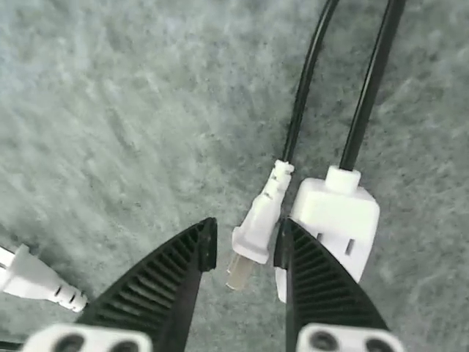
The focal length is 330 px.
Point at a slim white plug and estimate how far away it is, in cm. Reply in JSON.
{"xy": [251, 236], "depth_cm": 12.9}
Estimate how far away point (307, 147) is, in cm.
13.0
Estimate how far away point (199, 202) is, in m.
0.140
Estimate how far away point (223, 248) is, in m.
0.147
